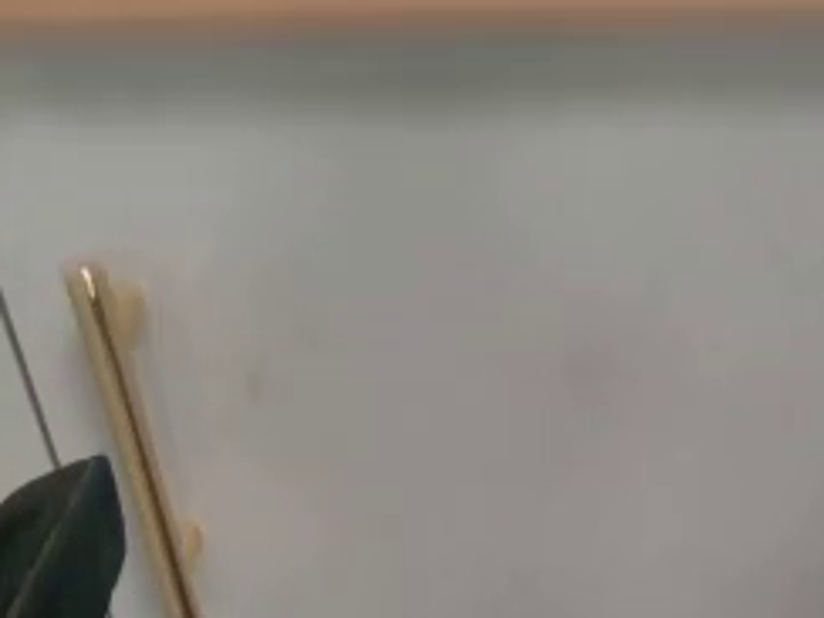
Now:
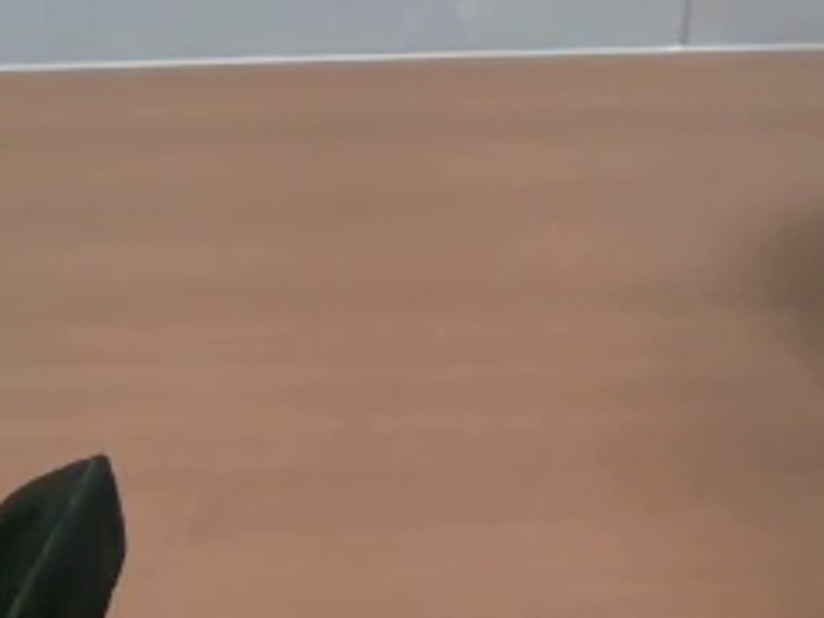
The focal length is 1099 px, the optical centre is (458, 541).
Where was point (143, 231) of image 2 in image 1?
out of view
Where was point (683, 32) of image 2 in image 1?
out of view
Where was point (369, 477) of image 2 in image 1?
out of view
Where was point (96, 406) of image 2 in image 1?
out of view
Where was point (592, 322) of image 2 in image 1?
out of view
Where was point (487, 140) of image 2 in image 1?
out of view
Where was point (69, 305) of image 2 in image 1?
out of view
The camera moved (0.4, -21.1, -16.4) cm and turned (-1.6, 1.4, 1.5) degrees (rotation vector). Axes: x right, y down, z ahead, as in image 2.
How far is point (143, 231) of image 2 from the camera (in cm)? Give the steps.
Same point in image 1: out of view, so can't triangulate
Estimated depth ≈ 63.6 cm
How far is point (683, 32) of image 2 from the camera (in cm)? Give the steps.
Same point in image 1: out of view, so can't triangulate
Estimated depth ≈ 84.2 cm
